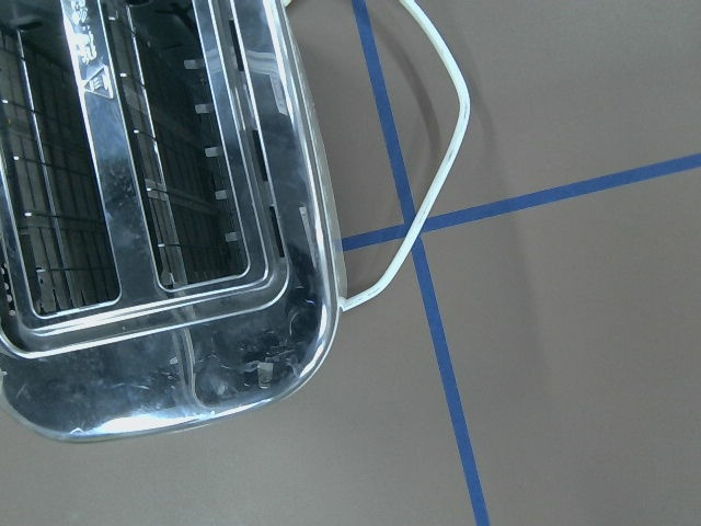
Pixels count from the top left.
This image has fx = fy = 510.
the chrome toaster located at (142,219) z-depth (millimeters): 209
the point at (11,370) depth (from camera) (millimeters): 209
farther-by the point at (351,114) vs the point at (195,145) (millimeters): 66
